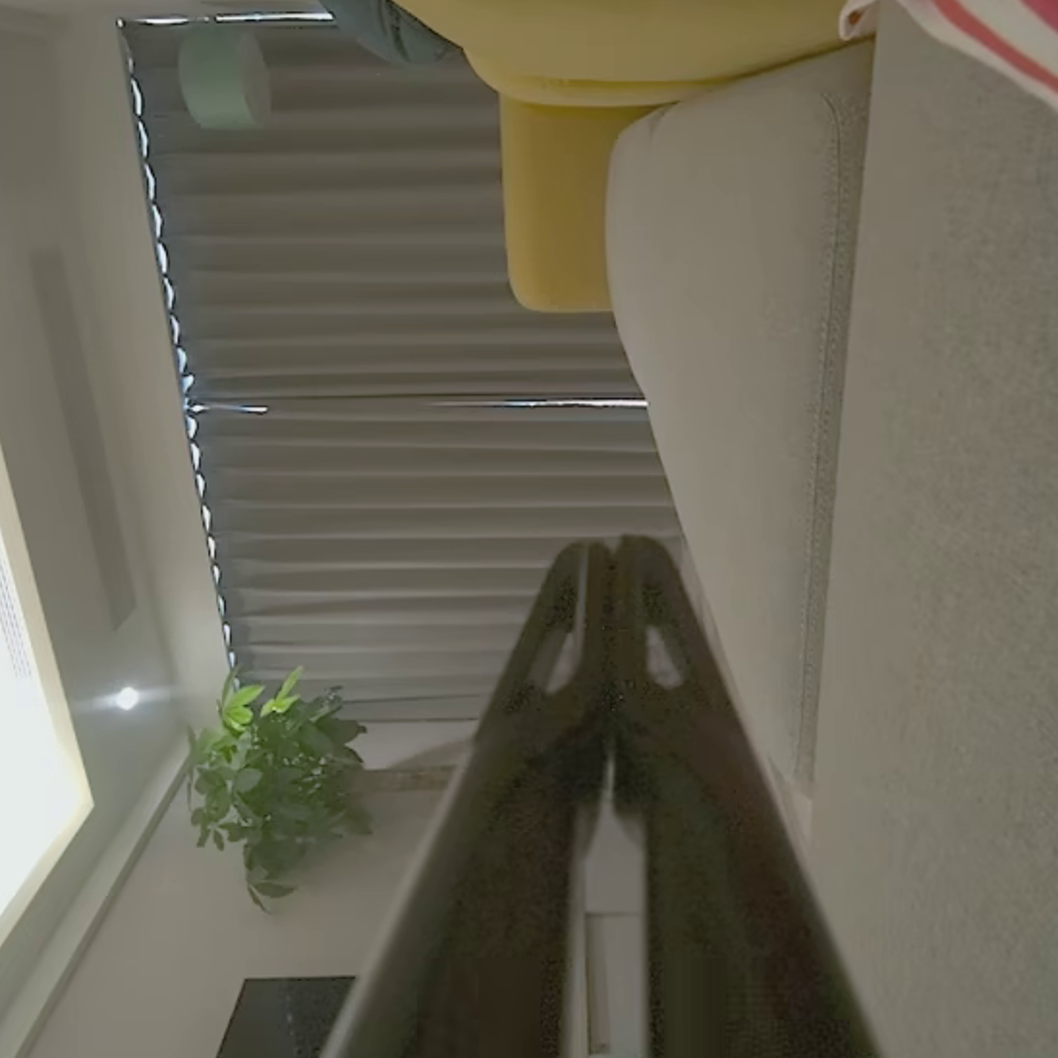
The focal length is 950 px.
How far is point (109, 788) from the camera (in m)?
3.821
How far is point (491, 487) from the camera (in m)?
4.069
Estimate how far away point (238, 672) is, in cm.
433.0
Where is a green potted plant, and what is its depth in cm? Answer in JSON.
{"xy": [271, 775], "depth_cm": 351.4}
